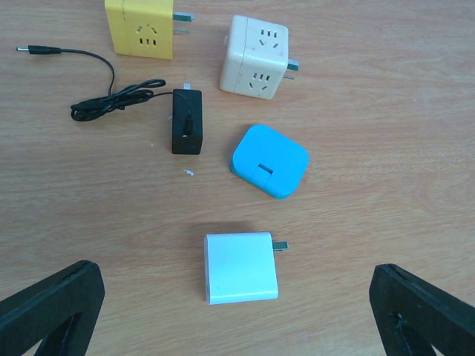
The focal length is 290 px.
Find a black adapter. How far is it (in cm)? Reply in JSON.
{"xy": [187, 116], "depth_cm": 23.1}
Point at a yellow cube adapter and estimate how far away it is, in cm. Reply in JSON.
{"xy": [141, 24], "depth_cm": 26.5}
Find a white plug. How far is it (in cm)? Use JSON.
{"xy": [256, 61], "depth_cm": 26.2}
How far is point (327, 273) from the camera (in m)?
0.251
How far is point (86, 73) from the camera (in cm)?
28.4
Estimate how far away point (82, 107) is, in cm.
25.2
